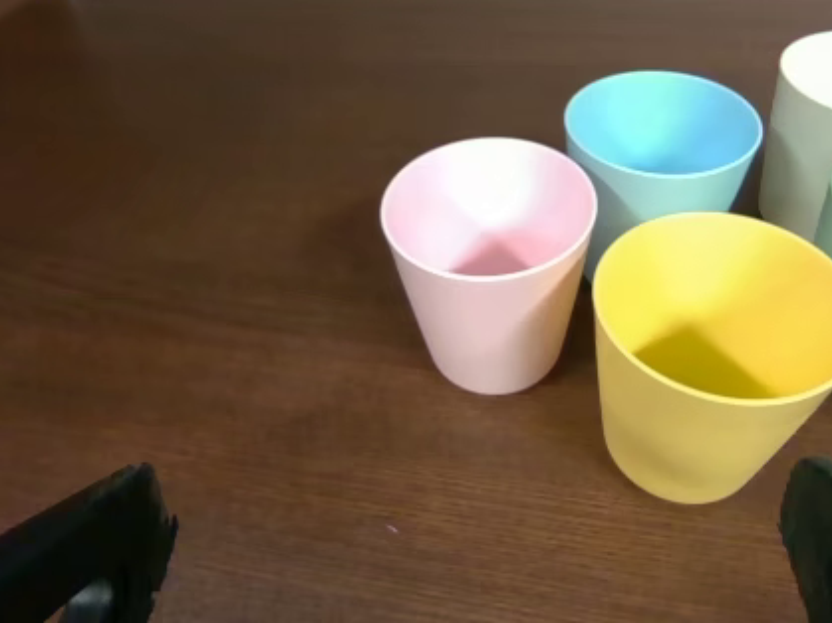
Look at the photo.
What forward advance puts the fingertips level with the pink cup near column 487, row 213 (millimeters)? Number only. 181
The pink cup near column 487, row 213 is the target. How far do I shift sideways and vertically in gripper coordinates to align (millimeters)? right: 2, then down: 26
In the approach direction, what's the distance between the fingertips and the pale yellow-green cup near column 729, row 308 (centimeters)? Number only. 13.1
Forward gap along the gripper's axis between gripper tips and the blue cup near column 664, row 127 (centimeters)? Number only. 22.1
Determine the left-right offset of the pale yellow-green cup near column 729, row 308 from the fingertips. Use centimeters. right: 8.9
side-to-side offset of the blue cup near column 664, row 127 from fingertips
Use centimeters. right: 8.2
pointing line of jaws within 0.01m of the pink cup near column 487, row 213 no
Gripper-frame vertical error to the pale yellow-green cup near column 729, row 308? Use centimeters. down: 4.3
